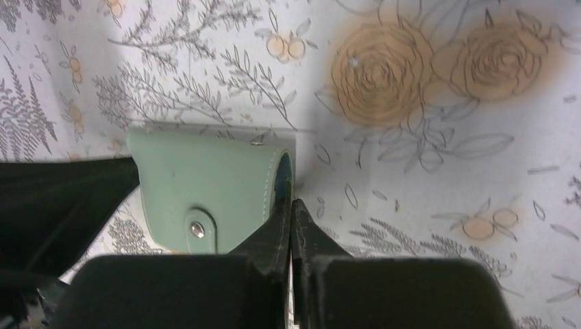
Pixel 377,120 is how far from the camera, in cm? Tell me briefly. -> The range from the camera to pixel 377,120 is 12.7 centimetres.
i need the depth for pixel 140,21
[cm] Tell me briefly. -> The camera is separated from pixel 140,21 by 16.1 centimetres.
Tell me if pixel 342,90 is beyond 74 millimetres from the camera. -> Yes.
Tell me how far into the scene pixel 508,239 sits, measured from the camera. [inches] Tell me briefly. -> From the viewpoint of this photo, pixel 508,239 is 4.8 inches away.
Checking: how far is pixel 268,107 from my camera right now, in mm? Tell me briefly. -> Along the camera's viewing axis, pixel 268,107 is 147 millimetres out.
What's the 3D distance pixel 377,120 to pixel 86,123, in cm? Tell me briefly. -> The distance separating pixel 377,120 and pixel 86,123 is roughly 20.3 centimetres.
